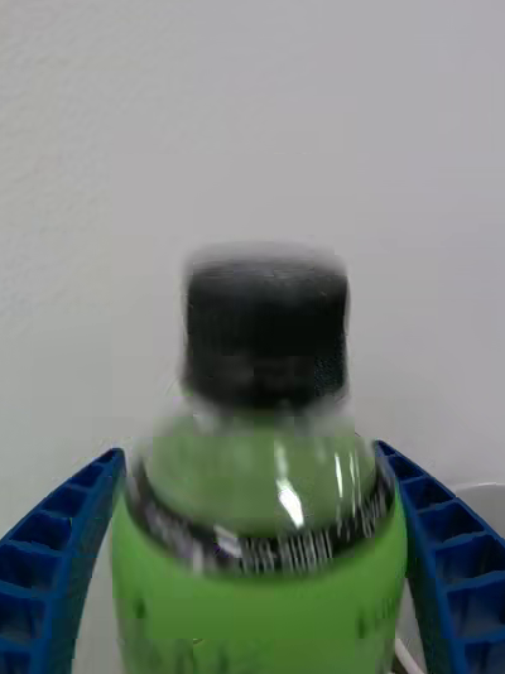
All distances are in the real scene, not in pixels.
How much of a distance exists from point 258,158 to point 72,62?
8.7cm

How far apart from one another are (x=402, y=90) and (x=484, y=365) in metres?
0.212

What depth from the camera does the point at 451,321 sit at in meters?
0.344

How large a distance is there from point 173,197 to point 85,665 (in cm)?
21.1

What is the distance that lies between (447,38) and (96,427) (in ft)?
0.914

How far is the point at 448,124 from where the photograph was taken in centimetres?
29.4

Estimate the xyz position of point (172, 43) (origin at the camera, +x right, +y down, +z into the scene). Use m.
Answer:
(-0.033, -0.123, 0.201)

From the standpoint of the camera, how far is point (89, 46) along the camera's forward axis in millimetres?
187

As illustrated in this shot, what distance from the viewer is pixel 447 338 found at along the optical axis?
1.134 ft

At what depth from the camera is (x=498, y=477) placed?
1.333 feet

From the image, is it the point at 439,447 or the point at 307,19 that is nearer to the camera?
the point at 307,19

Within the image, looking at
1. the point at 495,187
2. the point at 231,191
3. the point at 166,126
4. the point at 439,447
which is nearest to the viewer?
the point at 166,126

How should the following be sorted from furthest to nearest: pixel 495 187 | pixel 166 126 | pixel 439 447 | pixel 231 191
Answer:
pixel 439 447
pixel 495 187
pixel 231 191
pixel 166 126

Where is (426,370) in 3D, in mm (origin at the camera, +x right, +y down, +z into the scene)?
(119, 23, 341)

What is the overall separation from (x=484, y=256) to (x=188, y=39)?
0.243 m

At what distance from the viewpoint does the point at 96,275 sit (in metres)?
0.205

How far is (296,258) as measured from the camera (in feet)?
0.841

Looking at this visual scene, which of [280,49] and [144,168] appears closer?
[144,168]

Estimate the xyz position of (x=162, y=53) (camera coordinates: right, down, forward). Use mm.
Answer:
(-37, -117, 199)

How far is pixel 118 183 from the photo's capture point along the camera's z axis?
20.2cm

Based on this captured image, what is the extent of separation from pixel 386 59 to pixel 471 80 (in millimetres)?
66

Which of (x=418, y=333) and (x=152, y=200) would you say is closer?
(x=152, y=200)

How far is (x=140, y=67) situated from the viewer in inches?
7.72
